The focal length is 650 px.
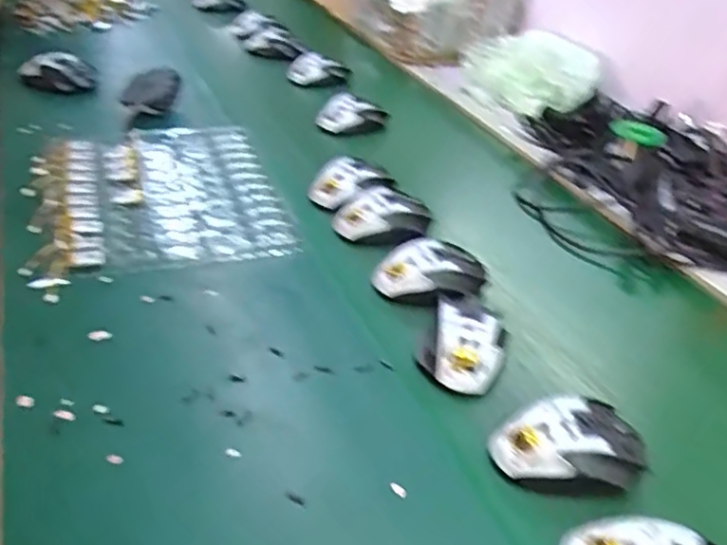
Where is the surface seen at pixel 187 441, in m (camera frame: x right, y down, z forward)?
(-0.127, 0.122, 0.468)

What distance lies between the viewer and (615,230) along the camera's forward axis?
0.778 m

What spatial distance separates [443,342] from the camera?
553mm

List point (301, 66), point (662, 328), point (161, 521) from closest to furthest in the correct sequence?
point (161, 521) → point (662, 328) → point (301, 66)

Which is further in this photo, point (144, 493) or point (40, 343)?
point (40, 343)

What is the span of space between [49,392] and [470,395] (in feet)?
1.092

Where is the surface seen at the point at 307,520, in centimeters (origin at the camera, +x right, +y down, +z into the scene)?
(-3.8, 16.8, 43.8)

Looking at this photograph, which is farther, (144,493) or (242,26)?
(242,26)

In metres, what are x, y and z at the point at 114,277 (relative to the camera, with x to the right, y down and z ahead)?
(-0.237, 0.005, 0.616)

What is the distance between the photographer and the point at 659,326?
2.755ft

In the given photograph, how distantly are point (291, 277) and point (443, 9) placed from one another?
0.814m

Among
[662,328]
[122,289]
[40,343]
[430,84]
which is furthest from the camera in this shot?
[430,84]

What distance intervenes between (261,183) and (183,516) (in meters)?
0.461

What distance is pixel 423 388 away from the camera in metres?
0.539

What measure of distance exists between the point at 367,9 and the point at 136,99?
605 mm

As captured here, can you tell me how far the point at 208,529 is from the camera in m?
0.426

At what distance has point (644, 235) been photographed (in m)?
0.764

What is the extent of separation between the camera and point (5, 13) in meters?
1.223

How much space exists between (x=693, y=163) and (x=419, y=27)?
589 millimetres

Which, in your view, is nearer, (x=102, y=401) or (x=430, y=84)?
(x=102, y=401)

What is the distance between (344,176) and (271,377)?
33.5cm

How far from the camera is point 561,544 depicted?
1.418ft

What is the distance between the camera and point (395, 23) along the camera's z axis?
1277 mm
